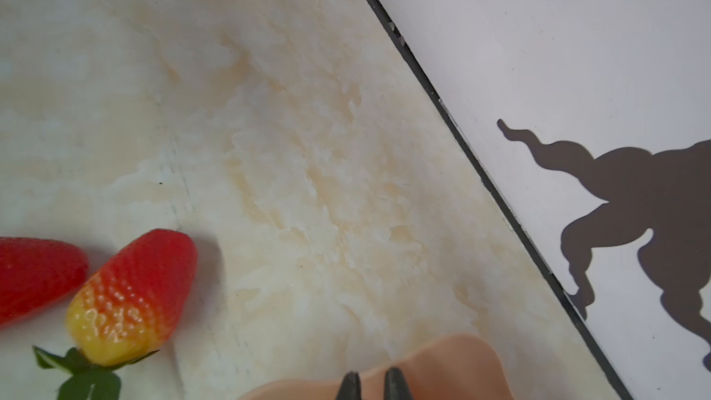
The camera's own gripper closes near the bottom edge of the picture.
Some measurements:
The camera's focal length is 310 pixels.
| end effector tip to the slim red strawberry at (10,276) distance | 15.2 centimetres. |
